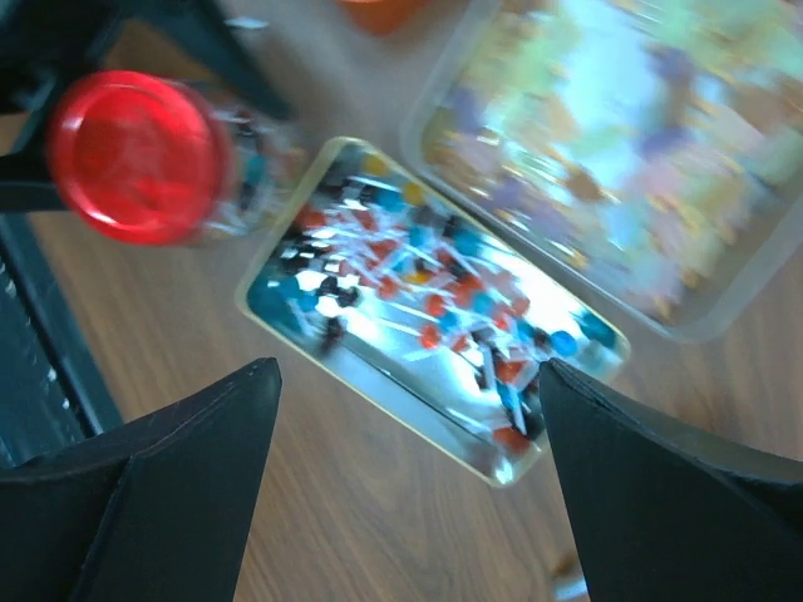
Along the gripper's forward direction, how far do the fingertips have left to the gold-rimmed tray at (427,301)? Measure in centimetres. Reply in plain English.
In the gripper's forward direction, the gap from the tips to the gold-rimmed tray at (427,301) measures 11.8cm.
